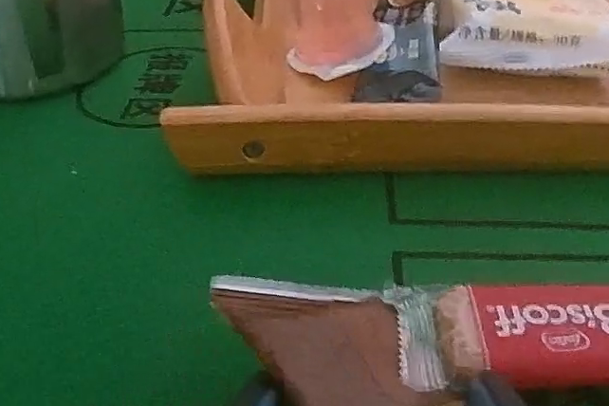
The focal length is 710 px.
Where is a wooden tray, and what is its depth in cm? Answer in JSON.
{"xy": [535, 137], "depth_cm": 25.4}
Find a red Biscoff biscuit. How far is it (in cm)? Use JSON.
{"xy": [550, 335], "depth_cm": 18.2}
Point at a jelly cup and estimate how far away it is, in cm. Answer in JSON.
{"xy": [332, 19], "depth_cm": 29.1}
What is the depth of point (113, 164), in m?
0.256
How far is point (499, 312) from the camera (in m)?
0.186
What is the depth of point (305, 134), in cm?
24.2
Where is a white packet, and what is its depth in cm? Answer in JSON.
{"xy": [523, 13], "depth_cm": 29.8}
